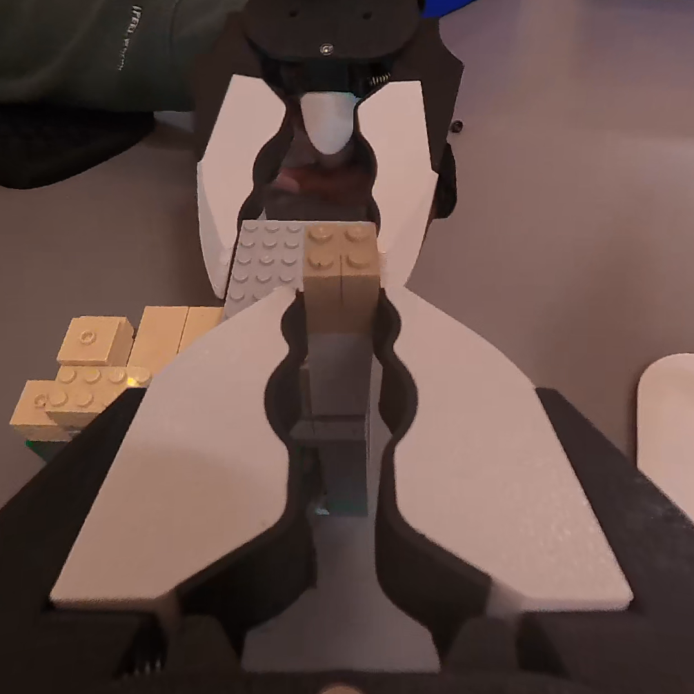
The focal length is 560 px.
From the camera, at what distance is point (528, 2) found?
47.5cm

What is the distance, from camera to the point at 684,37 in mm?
431

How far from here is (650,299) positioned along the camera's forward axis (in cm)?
29.6

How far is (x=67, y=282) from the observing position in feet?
1.062

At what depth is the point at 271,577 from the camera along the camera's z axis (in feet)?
0.238

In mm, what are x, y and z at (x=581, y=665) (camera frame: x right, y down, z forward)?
(24, 32, 59)

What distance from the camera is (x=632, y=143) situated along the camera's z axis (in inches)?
14.43

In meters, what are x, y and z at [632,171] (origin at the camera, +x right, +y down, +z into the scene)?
(0.183, -0.114, 0.351)

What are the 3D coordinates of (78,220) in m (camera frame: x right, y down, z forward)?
(-0.171, -0.084, 0.352)

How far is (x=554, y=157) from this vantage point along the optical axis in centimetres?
36.3

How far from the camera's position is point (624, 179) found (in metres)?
0.347

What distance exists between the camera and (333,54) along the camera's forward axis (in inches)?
8.55
